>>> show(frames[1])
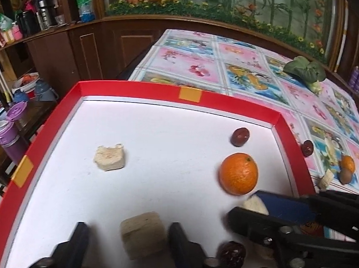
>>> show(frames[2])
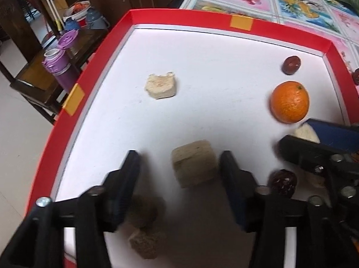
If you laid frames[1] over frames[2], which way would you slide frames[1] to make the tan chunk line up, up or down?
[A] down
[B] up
[B]
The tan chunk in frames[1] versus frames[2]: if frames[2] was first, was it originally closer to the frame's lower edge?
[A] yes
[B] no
[B]
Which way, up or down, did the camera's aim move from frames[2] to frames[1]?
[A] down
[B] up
[B]
